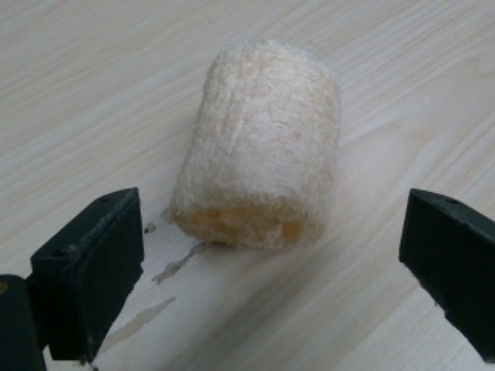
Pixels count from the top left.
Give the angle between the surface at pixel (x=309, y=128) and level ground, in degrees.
32°

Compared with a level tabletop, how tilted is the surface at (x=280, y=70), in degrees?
9°

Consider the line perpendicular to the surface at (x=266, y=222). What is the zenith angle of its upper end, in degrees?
88°

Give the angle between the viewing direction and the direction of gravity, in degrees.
27°

